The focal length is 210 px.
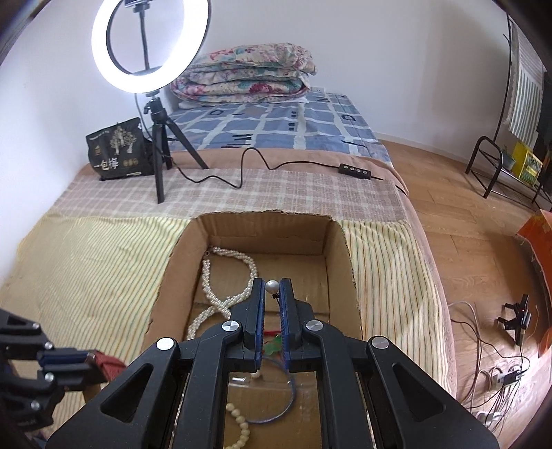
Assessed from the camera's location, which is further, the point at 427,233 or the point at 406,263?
the point at 427,233

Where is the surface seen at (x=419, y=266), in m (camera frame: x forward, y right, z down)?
(0.236, 0.202, 0.050)

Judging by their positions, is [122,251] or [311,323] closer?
[311,323]

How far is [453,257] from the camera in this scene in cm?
61.7

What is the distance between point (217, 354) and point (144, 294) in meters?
0.229

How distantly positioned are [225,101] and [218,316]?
3.443ft

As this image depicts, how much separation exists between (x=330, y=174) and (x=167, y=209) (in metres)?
0.319

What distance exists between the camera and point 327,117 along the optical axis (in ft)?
2.445

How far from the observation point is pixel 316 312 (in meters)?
0.208

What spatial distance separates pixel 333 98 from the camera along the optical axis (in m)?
1.032

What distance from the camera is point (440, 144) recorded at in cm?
121.1

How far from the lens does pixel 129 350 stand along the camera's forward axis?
17.8 cm

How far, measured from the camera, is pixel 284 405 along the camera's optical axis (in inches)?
5.66

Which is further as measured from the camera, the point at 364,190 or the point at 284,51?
the point at 284,51

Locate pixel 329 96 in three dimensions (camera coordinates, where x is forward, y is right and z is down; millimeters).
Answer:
(1073, 354, -806)

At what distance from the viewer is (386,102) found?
3.749 feet

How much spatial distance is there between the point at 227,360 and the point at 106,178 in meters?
0.627

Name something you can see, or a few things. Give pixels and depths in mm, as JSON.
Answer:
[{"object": "switch", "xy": [355, 171], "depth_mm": 399}, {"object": "box", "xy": [173, 263], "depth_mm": 197}, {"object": "tripod", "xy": [155, 114], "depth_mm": 308}, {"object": "single pearl", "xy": [272, 286], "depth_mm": 121}, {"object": "black bag", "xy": [117, 152], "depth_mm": 406}]
